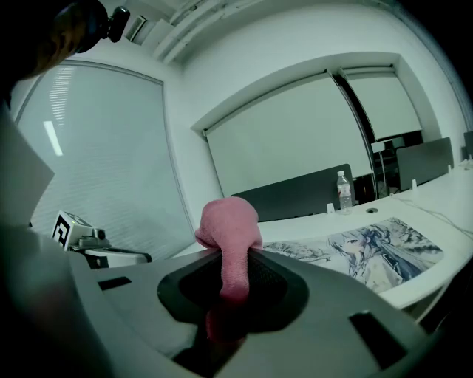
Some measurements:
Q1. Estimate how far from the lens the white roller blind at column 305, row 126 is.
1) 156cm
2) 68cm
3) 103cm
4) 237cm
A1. 2

